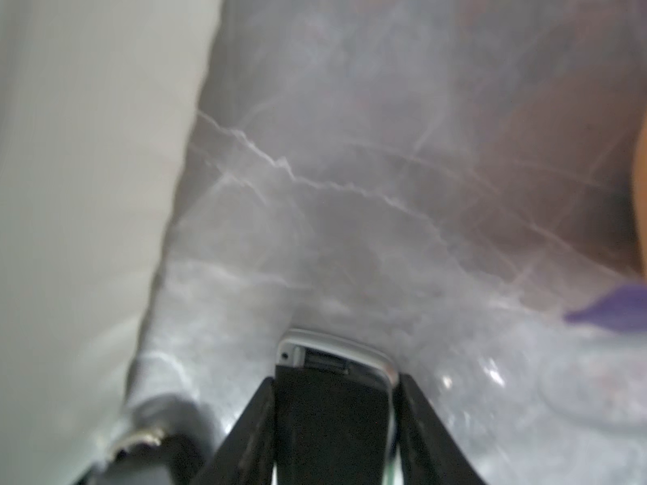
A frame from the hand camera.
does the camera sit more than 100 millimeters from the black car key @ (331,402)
no

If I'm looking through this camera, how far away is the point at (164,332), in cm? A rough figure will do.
Around 10 centimeters.

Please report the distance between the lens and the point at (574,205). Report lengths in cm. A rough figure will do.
About 9 centimeters from the camera.

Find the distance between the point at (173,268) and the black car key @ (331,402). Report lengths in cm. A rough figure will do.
Straight line: 7 centimeters.

